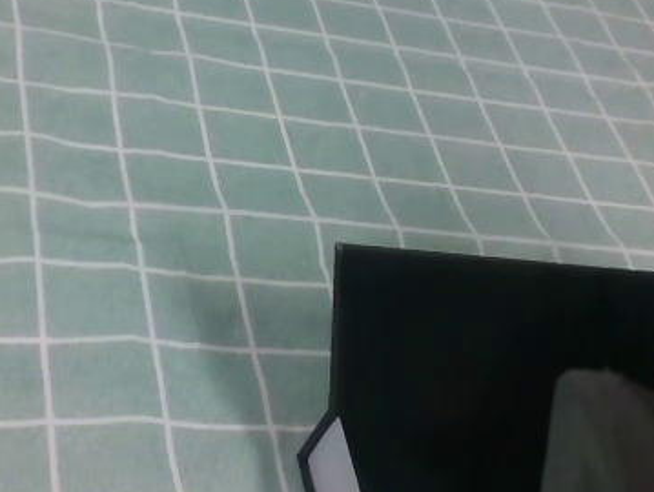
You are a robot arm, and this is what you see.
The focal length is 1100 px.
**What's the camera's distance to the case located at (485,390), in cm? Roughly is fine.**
43 centimeters

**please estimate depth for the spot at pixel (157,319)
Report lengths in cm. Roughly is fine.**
48 centimeters

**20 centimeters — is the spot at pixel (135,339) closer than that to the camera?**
no

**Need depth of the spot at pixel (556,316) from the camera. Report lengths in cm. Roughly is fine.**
45 centimeters

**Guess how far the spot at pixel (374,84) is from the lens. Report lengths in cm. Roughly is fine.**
66 centimeters

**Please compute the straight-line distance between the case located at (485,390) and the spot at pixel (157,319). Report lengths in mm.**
147 millimeters

